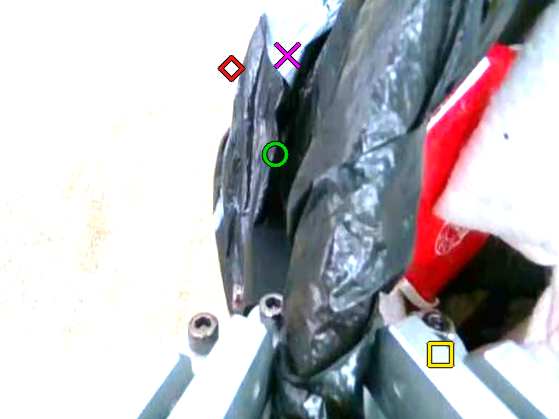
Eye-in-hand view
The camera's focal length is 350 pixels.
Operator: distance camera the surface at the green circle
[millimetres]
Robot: 109 millimetres
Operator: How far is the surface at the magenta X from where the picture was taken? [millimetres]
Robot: 105 millimetres
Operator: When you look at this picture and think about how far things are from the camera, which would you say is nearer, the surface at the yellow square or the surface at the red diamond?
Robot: the surface at the yellow square
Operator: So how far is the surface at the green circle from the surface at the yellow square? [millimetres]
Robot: 60 millimetres
